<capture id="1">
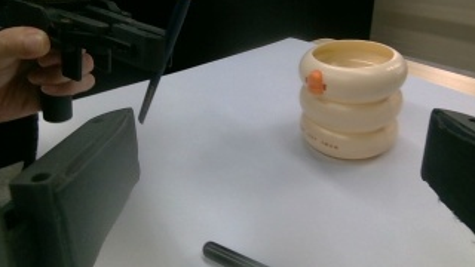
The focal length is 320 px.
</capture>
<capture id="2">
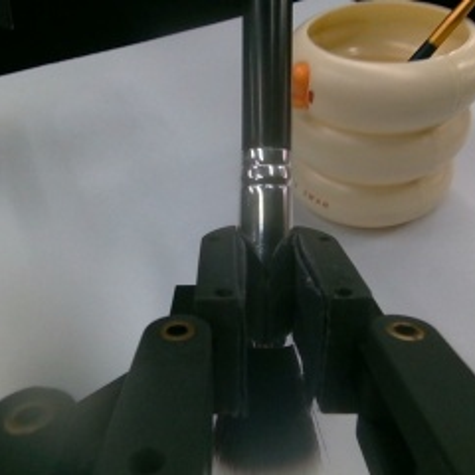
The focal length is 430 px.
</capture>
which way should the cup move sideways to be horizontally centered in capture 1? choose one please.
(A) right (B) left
B
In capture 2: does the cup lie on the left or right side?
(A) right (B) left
A
